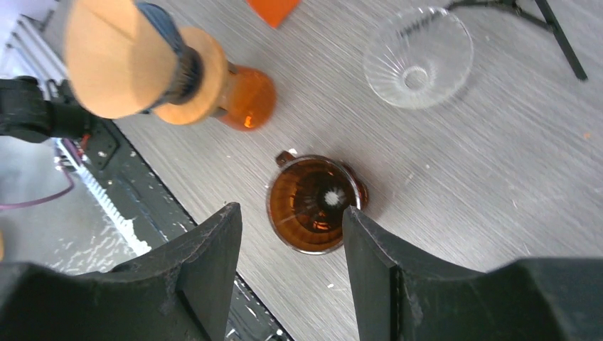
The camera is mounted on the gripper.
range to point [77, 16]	24 cm
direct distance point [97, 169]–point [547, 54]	69 cm
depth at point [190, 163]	49 cm
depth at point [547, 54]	31 cm
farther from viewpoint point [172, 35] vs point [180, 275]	point [172, 35]
